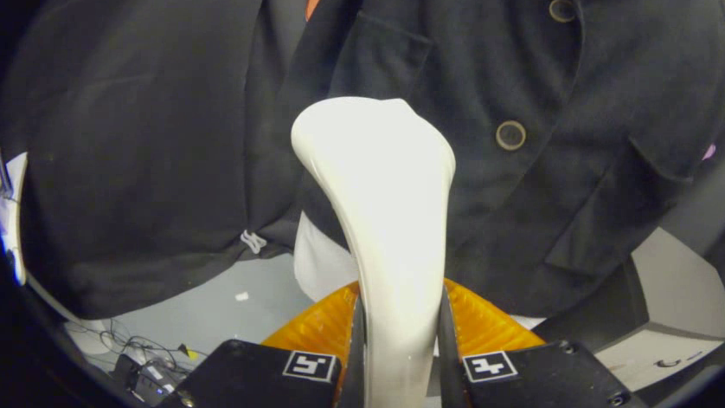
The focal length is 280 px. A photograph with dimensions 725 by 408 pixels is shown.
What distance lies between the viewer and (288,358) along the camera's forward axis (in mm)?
73

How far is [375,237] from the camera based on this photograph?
12.5 cm

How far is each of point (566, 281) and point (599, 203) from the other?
0.344 ft

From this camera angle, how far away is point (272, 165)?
3.777 feet

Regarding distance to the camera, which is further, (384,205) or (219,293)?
(219,293)

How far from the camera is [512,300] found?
0.252 m

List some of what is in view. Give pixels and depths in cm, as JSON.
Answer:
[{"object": "hanging dark jacket", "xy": [486, 72], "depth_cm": 16.8}, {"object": "garment steamer", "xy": [382, 227], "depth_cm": 12.5}]

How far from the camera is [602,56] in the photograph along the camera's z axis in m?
0.119

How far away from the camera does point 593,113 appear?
0.468 feet

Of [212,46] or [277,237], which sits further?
[277,237]

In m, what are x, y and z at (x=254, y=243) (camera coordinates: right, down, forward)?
(-0.574, 0.247, 1.420)

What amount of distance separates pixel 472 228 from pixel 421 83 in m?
0.140

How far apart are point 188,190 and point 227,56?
1.957ft

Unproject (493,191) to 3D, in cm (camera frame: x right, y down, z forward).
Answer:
(9.9, -0.9, 19.9)

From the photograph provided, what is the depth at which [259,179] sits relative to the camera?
1.189 meters

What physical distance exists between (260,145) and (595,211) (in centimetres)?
108.8

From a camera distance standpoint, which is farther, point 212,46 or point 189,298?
point 189,298

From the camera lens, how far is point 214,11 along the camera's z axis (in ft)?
1.846
